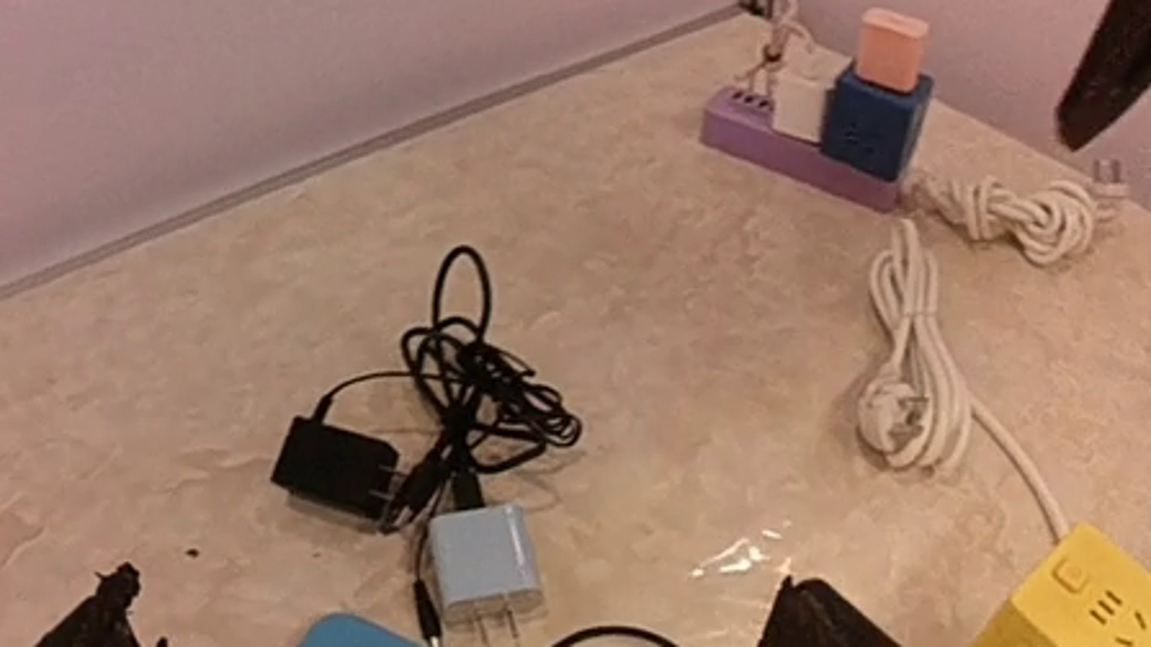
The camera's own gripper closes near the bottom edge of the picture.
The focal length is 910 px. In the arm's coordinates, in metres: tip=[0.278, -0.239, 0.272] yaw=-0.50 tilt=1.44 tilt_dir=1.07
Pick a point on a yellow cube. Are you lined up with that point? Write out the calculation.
Yellow cube: pixel (1085, 625)
Where the gripper would land if lowered straight down: below the image
Offset right in the image ≈ 0.218 m
Offset up in the image ≈ 0.058 m
Image right, in the arm's axes = (cos(yaw), sin(yaw)) = (cos(-0.50), sin(-0.50)) = (0.878, -0.479)
Image up, in the arm's axes = (-sin(yaw), cos(yaw)) = (0.479, 0.878)
Move = offset right × image right + offset up × image up = 0.218 × (0.878, -0.479) + 0.058 × (0.479, 0.878) = (0.219, -0.053) m
Target = tip + move = (0.278, -0.239) + (0.219, -0.053) = (0.497, -0.292) m
Length of the move = √(0.219² + (-0.053)²) = 0.225 m
Lined up (within 0.02 m)? 0.225 ≥ 0.02, so no
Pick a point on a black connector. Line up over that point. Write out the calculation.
Black connector: pixel (328, 465)
Where the gripper would land if lowered straight down: below the image
Offset right in the image ≈ -0.058 m
Offset up in the image ≈ 0.216 m
Image right, in the arm's axes = (cos(yaw), sin(yaw)) = (cos(-0.50), sin(-0.50)) = (0.878, -0.479)
Image up, in the arm's axes = (-sin(yaw), cos(yaw)) = (0.479, 0.878)
Move = offset right × image right + offset up × image up = -0.058 × (0.878, -0.479) + 0.216 × (0.479, 0.878) = (0.053, 0.217) m
Target = tip + move = (0.278, -0.239) + (0.053, 0.217) = (0.331, -0.022) m
Length of the move = √(0.053² + 0.217²) = 0.223 m
Lined up already (within 0.02 m)? 0.223 ≥ 0.02, so no
